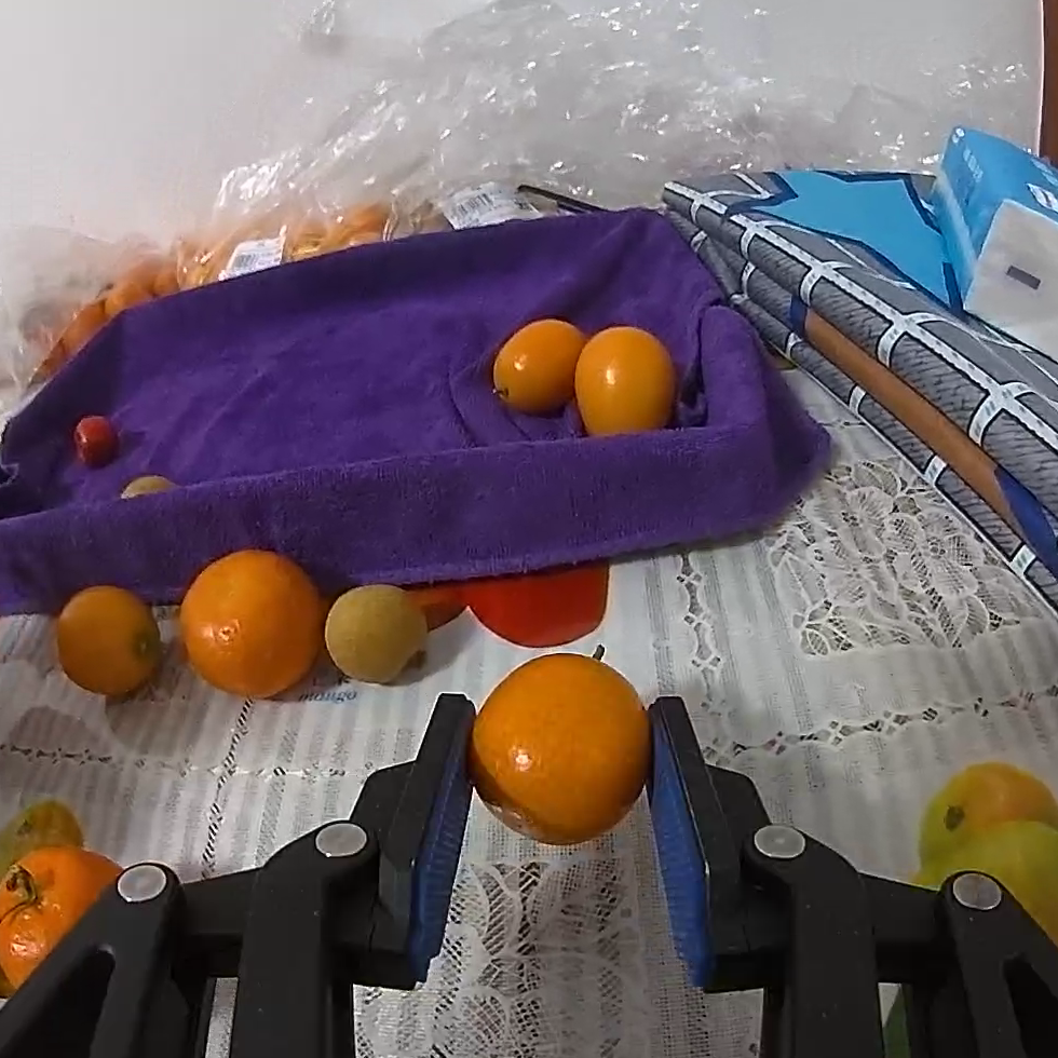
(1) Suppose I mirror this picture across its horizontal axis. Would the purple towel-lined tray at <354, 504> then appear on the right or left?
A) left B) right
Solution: A
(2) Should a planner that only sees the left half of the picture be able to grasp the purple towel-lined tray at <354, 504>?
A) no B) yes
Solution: B
